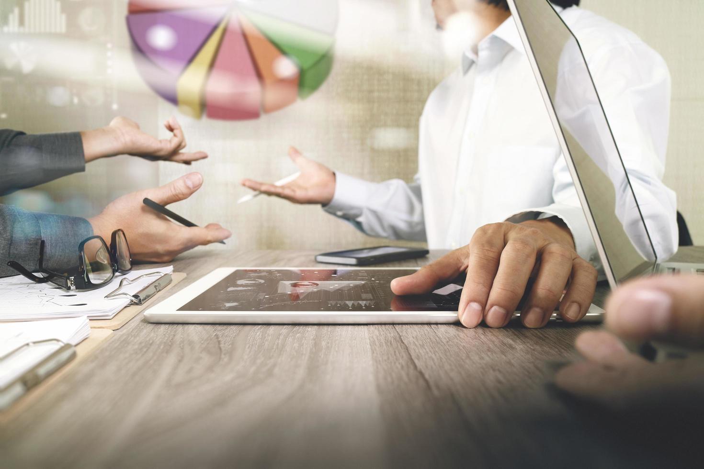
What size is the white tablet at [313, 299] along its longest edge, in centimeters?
23.6 centimeters

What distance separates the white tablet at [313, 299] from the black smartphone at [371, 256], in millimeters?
149 millimeters

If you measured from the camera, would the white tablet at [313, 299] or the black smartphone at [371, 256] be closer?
The white tablet

